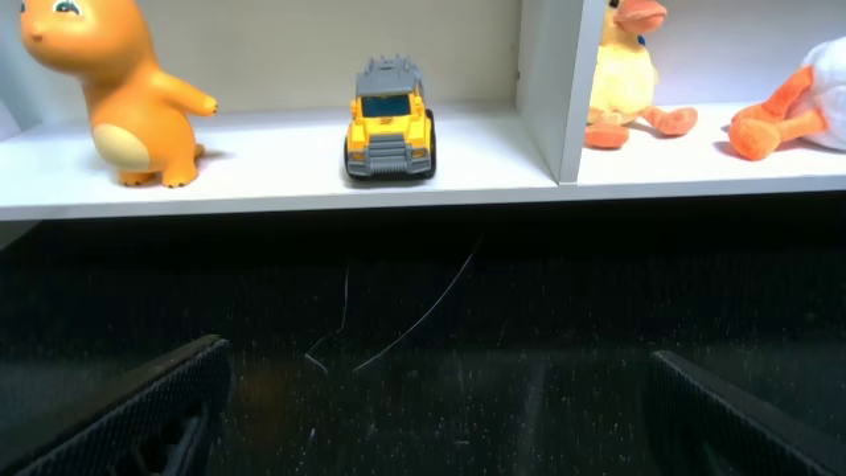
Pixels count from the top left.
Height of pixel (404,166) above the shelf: 20 mm
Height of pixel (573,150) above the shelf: 21 mm
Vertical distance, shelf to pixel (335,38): 67 mm
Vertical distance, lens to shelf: 141 mm
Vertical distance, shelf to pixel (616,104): 27 mm
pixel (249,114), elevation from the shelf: 0 mm
